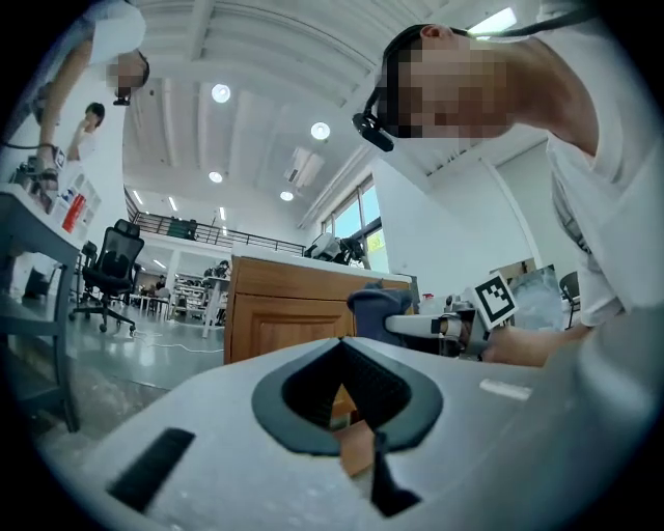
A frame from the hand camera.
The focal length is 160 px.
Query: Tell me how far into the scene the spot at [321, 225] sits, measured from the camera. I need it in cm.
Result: About 693.1 centimetres.
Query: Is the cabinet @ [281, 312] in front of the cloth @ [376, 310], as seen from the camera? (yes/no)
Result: no
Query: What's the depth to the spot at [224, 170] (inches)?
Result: It's 209.3 inches away.
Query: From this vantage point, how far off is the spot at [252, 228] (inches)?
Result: About 250.5 inches from the camera.
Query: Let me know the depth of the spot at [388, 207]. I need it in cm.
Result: About 341.4 centimetres from the camera.
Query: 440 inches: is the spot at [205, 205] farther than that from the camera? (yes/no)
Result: no
